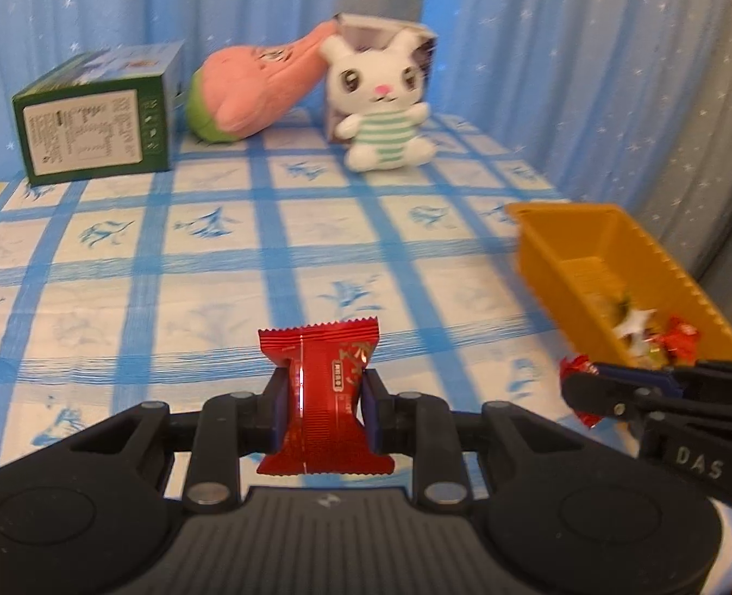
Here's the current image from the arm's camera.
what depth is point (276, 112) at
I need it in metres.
0.505

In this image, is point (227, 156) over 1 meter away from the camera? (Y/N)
N

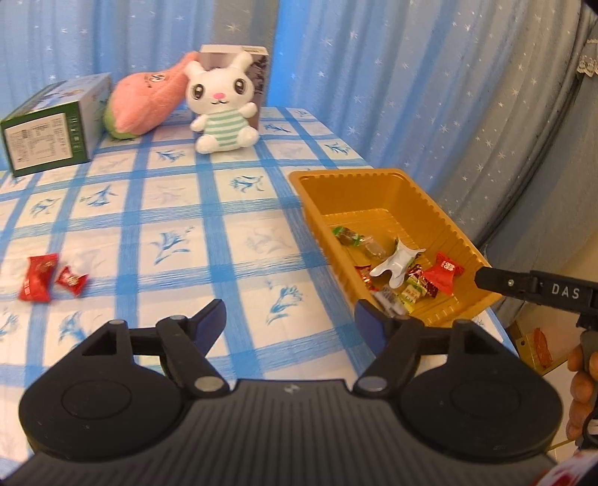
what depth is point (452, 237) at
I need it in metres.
0.351

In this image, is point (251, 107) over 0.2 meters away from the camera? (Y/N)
Y

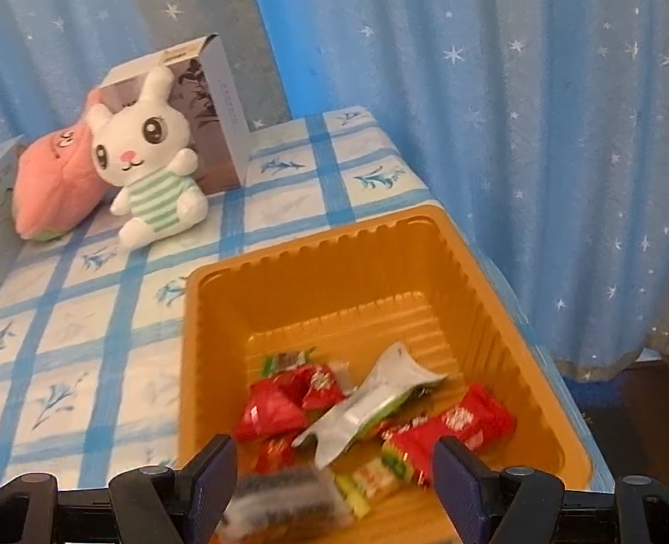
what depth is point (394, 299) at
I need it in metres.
0.446

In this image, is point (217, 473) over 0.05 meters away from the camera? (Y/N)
Y

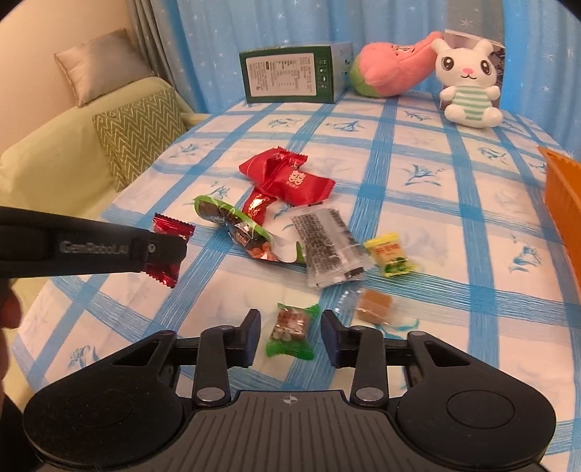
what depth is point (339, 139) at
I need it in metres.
0.361

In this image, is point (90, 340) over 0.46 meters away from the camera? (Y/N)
N

